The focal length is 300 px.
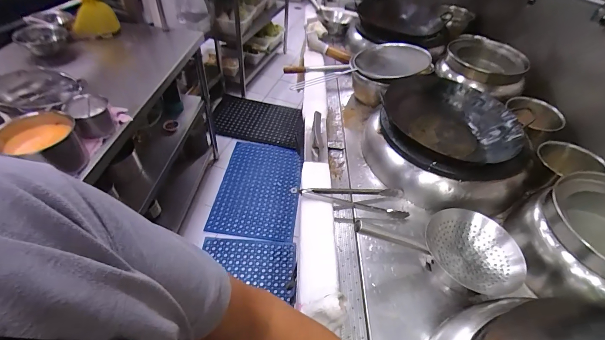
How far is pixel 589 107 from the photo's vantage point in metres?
1.244

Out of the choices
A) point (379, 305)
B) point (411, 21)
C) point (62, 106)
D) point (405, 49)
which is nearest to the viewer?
point (379, 305)

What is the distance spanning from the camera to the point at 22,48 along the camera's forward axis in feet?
3.772

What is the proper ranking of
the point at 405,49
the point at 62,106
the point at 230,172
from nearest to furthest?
1. the point at 62,106
2. the point at 405,49
3. the point at 230,172

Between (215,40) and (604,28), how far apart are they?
2.323 metres

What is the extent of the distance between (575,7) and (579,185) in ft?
2.329

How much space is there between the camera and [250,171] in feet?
6.979

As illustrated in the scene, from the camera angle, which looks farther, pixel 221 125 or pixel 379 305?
pixel 221 125

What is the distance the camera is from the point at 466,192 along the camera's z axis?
0.872 meters

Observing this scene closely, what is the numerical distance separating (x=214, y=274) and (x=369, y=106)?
1.094 meters

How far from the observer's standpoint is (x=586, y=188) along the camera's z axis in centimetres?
79.4

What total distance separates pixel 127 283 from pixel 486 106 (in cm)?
121.0

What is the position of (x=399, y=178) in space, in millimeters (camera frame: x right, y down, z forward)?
(335, 29, 1025)

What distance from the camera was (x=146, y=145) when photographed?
1.481m

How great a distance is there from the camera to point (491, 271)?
0.764m

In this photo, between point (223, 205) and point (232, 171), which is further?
point (232, 171)

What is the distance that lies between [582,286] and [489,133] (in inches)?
20.39

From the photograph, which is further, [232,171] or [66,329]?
[232,171]

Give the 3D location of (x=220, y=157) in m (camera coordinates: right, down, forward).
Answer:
(-0.607, -0.094, 2.191)

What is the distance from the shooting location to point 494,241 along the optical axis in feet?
2.601

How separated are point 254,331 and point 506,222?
35.25 inches

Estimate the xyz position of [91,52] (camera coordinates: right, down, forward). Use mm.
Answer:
(-973, -543, 1375)

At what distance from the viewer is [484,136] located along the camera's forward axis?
1.043 meters
